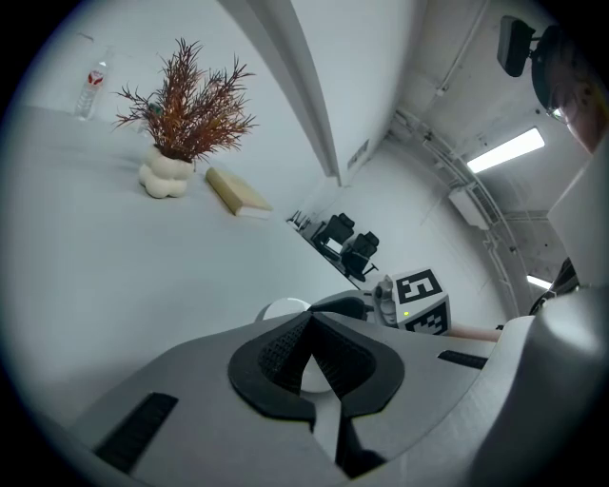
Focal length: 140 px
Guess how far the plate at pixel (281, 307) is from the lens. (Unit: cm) I'd estimate 21.6 centimeters.
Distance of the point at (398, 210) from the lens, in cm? Its depth is about 263.2 centimeters.
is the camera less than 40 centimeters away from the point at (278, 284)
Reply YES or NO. YES
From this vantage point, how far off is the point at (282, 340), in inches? Close to 2.6 inches.
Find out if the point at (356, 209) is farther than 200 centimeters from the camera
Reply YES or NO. YES
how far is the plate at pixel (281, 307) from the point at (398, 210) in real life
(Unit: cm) Best guess: 316.6 centimeters.
